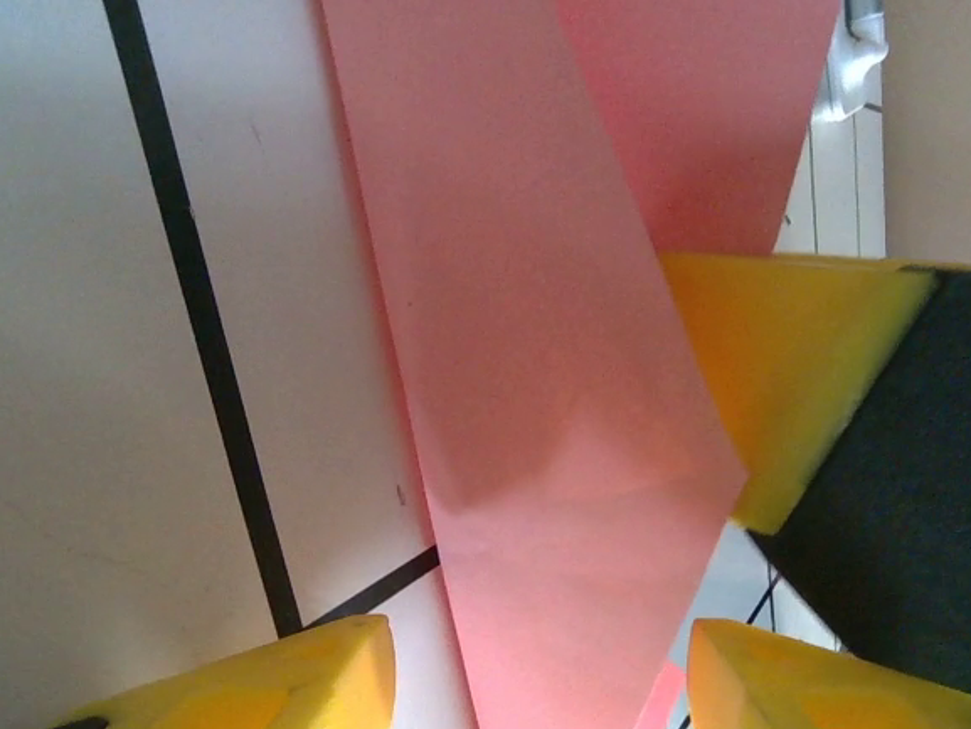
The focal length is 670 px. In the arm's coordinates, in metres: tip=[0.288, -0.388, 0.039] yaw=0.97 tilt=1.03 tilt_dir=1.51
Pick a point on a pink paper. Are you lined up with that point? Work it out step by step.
Pink paper: pixel (510, 421)
Where the gripper would land, going straight down: (396, 614)
Offset right in the image ≈ 0.003 m
Offset up in the image ≈ 0.032 m
Image right, in the arm's axes = (cos(yaw), sin(yaw)) = (cos(0.97), sin(0.97)) = (0.565, 0.825)
Image up, in the arm's axes = (-sin(yaw), cos(yaw)) = (-0.825, 0.565)
Move = offset right * image right + offset up * image up = 0.003 * (0.565, 0.825) + 0.032 * (-0.825, 0.565) = (-0.025, 0.021) m
Goal = tip + move = (0.288, -0.388) + (-0.025, 0.021) = (0.263, -0.367) m
Length of the move = sqrt((-0.025)^2 + 0.021^2) = 0.033 m
Lined up (within 0.02 m)? 0.033 >= 0.02, so no
